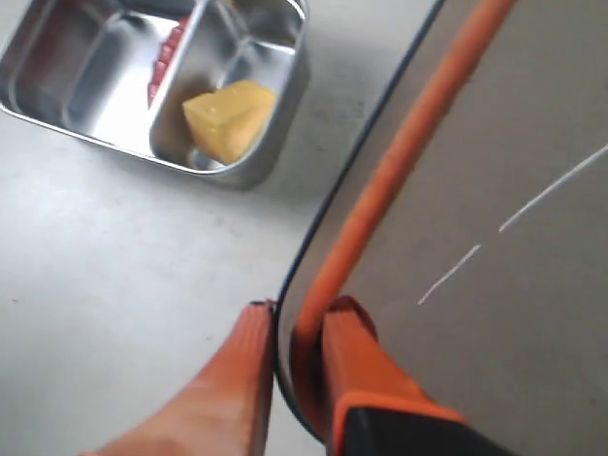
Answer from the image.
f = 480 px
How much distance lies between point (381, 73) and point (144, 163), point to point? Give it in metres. 0.201
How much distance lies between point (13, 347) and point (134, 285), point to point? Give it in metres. 0.103
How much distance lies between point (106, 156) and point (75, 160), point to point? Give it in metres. 0.028
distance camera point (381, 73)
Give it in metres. 0.368
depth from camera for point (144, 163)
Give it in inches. 15.1
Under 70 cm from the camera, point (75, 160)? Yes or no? Yes.
